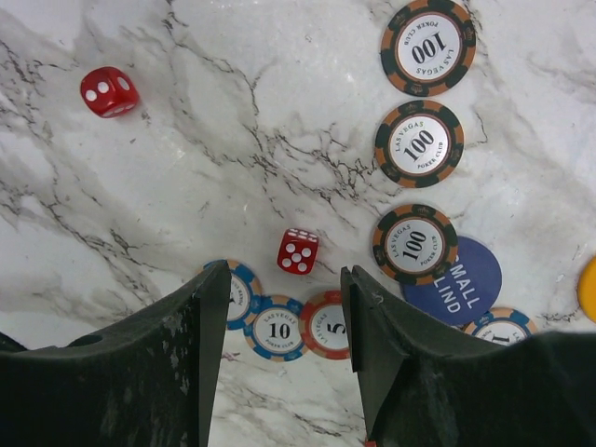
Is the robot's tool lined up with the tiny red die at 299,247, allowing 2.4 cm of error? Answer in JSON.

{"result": true}

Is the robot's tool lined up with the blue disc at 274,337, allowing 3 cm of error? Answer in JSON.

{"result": false}

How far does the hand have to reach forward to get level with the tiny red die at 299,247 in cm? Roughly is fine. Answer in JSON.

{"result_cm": 2}

